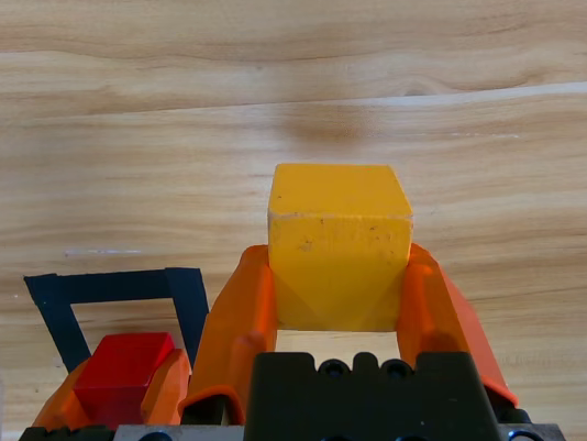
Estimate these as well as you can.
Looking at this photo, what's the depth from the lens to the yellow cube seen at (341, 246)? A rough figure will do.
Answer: 0.12m
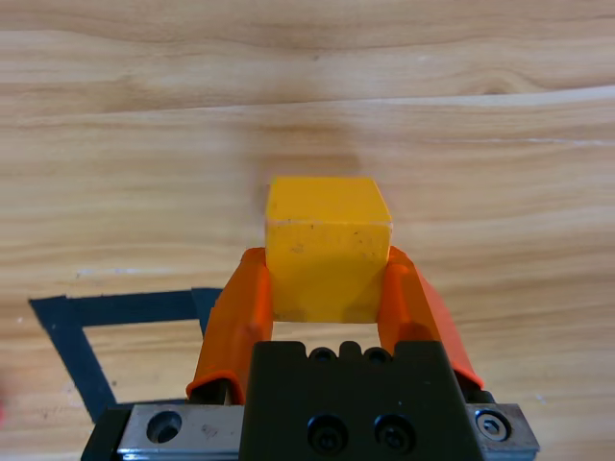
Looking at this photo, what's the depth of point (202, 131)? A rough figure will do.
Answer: 0.15m
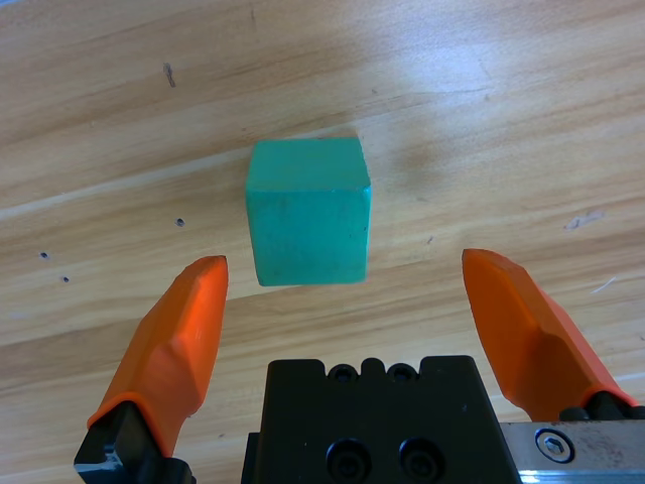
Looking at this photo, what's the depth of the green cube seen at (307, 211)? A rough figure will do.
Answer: 0.13m
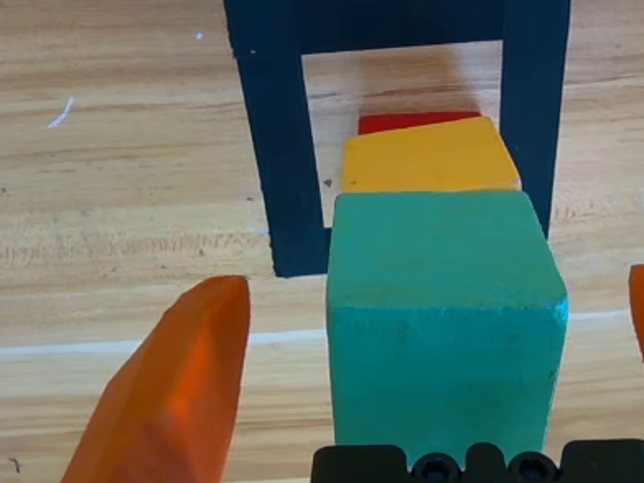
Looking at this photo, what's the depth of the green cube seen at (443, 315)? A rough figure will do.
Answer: 0.10m
